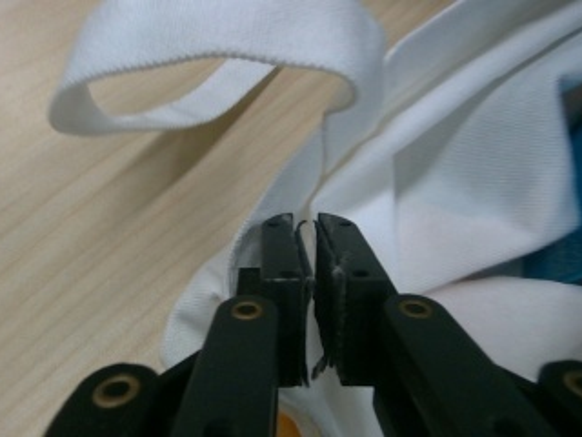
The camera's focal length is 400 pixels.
far object point (280, 40) vs point (35, 59): point (35, 59)
nearest pick (point (557, 224), point (199, 101)): point (557, 224)
lens-to-point (219, 172) distance (centimeters): 17.6
estimated depth of point (559, 175) (centimeters): 15.6
point (151, 312) depth (from camera) (centimeters): 15.0
